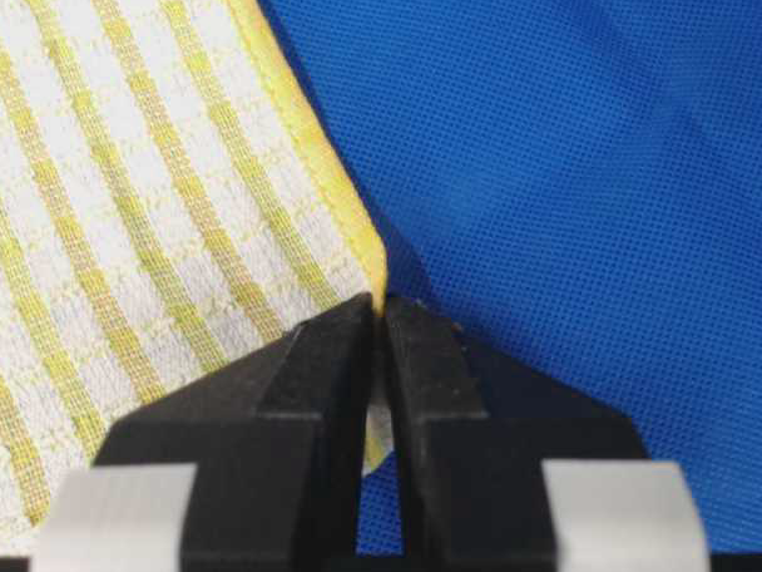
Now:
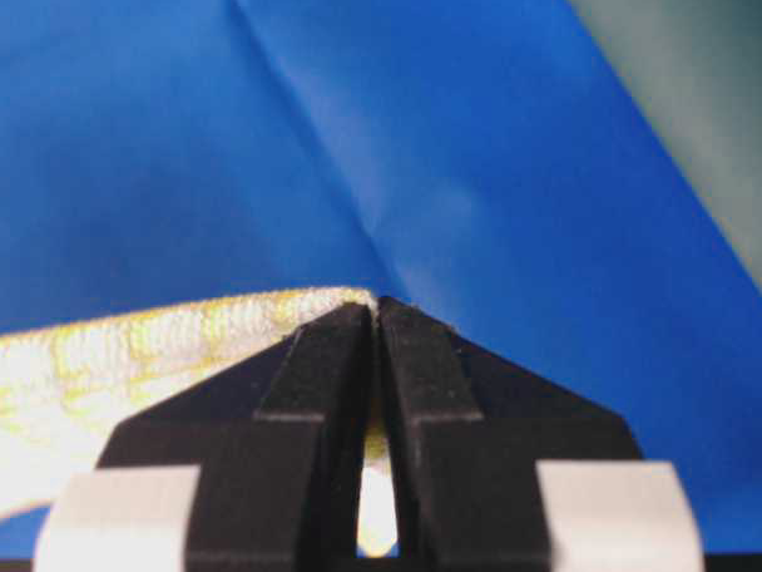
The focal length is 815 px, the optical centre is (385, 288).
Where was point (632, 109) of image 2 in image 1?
out of view
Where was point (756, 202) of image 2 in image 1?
out of view
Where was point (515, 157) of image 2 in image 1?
out of view
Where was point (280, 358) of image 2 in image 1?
on the gripper
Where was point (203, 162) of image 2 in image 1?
out of view
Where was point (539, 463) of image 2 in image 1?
on the gripper
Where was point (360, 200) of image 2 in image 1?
out of view
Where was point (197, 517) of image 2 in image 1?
on the gripper
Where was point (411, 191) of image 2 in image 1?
out of view
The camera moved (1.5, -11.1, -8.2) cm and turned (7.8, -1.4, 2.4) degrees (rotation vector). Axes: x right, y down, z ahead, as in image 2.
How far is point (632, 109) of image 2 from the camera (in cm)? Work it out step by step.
In image 1: out of view, so can't triangulate
Depth ≈ 32.4 cm
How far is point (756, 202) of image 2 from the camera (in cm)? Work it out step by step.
In image 1: out of view, so can't triangulate
Depth ≈ 30.3 cm
